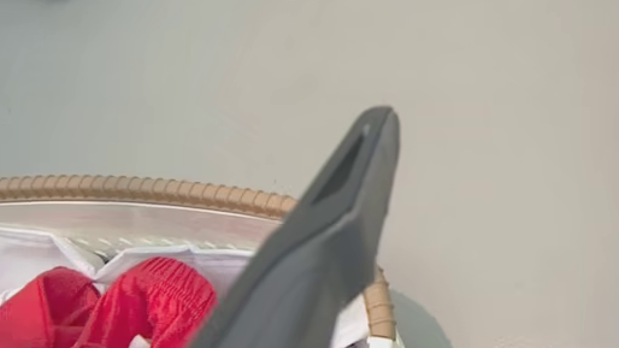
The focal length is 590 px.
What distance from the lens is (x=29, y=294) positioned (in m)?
0.322

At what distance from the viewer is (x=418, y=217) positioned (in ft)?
1.385

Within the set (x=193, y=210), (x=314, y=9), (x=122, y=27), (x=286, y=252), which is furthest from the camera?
(x=122, y=27)

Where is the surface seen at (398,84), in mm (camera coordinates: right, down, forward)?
(68, -70, 476)

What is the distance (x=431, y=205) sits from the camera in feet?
1.386

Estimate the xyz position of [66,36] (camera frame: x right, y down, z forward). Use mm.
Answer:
(-222, -133, 632)

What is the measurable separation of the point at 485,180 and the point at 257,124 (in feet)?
0.633

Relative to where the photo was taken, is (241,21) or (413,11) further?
(241,21)

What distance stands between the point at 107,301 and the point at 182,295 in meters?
0.033

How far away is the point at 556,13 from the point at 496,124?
4.65 inches

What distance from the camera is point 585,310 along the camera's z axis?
354mm

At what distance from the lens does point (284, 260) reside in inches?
3.24

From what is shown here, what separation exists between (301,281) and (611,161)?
0.370 m

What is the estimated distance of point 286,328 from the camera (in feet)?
0.245

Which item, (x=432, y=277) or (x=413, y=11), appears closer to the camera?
(x=432, y=277)

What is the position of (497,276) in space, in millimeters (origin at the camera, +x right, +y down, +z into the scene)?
(120, 69, 384)

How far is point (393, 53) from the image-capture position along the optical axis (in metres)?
0.492

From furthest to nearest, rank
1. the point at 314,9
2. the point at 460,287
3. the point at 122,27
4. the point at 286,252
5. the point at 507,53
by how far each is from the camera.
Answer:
the point at 122,27
the point at 314,9
the point at 507,53
the point at 460,287
the point at 286,252

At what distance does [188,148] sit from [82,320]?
215 mm

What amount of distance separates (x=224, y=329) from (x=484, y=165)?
36.9 cm

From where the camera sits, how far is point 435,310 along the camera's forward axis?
392mm

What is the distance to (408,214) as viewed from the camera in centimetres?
42.6

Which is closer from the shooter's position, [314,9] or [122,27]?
[314,9]
